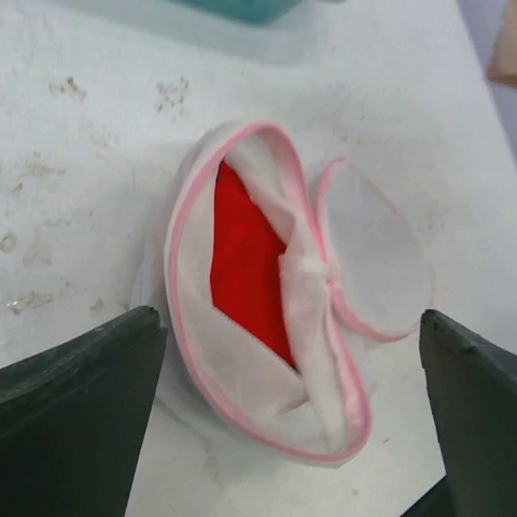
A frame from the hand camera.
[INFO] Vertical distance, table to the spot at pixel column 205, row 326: 3 inches.
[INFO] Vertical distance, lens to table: 11 inches.
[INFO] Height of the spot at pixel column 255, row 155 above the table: 3 inches.
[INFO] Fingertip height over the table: 6 inches.
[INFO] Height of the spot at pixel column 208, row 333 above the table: 3 inches.
